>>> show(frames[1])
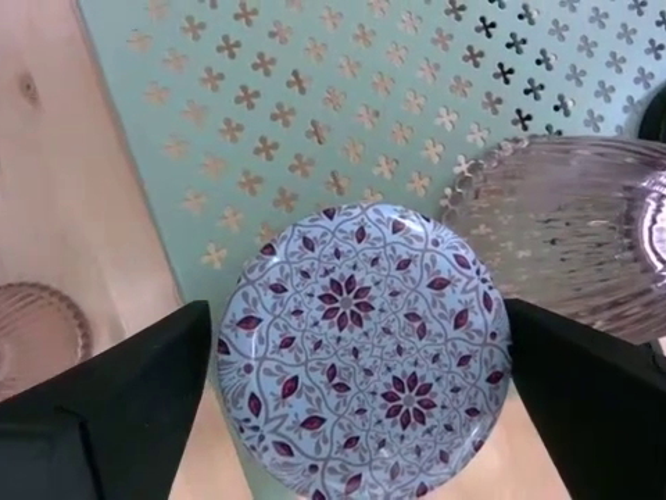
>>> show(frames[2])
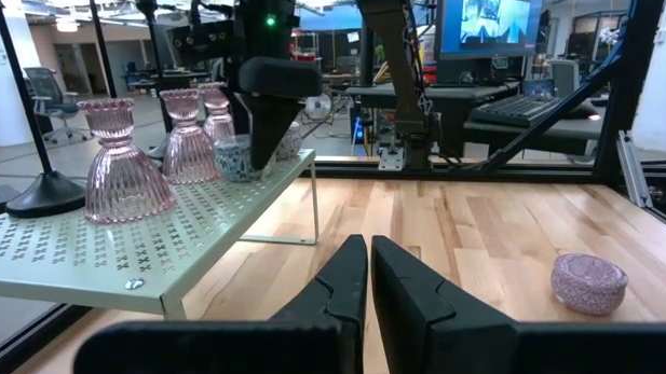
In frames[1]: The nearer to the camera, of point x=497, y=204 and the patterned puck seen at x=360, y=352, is the patterned puck seen at x=360, y=352.
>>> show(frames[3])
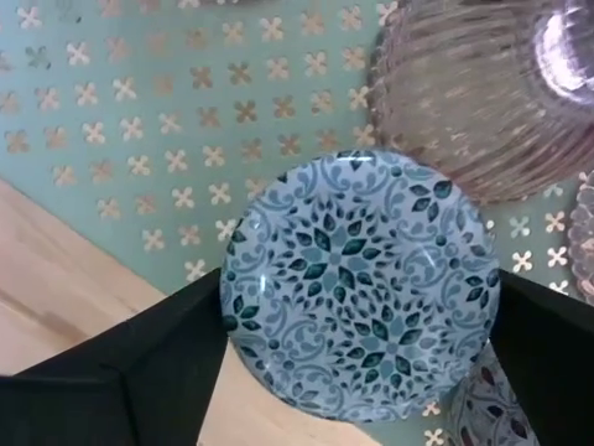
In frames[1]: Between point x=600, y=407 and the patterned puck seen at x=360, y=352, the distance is 4 cm.
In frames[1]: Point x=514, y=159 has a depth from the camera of 13 cm.
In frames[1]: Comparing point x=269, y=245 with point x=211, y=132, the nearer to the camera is point x=269, y=245.
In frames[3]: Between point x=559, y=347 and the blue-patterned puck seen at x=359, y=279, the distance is 4 cm.
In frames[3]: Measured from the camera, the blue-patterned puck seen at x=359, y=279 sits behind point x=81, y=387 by 3 cm.
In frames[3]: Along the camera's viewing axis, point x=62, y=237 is 27 cm out.
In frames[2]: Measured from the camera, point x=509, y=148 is 73 cm away.
